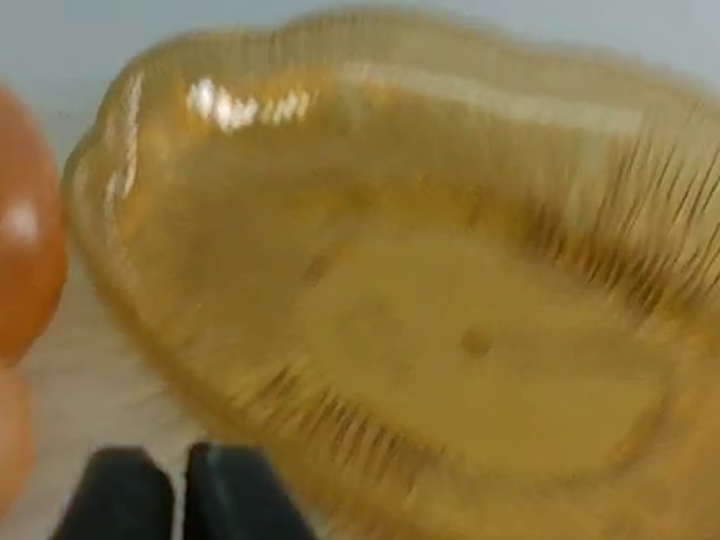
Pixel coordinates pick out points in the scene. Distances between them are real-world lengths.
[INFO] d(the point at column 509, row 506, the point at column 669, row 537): 4.0 cm
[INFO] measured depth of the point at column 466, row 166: 47.5 cm
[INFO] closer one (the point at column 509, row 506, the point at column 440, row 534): the point at column 440, row 534
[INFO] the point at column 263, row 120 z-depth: 45.4 cm
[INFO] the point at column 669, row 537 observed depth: 37.8 cm
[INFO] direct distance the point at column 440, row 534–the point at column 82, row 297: 12.8 cm
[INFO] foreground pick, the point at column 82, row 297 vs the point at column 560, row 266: the point at column 82, row 297
